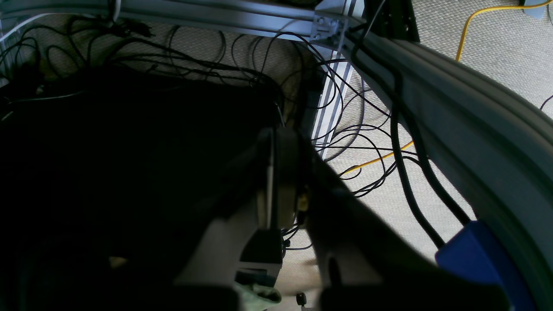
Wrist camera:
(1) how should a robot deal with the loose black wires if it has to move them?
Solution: lift them gently, don't yank
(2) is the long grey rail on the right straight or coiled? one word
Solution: straight
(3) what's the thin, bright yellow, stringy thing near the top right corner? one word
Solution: cable
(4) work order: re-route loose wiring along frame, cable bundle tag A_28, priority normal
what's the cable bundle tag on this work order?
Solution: it's A_28
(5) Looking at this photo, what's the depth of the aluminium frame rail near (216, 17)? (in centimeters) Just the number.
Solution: 48.8
